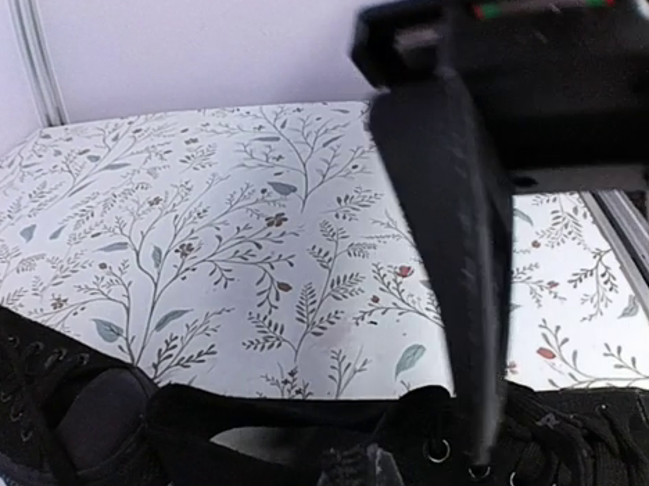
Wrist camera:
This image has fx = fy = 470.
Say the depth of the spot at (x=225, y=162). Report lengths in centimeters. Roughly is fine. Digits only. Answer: 46
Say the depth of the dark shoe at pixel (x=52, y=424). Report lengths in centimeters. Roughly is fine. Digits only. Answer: 18
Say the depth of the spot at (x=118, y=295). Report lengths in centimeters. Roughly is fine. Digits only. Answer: 31
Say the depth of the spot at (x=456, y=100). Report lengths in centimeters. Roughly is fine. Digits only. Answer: 9
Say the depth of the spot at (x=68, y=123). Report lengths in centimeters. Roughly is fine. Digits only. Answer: 69
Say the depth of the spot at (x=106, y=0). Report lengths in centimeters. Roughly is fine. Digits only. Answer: 57
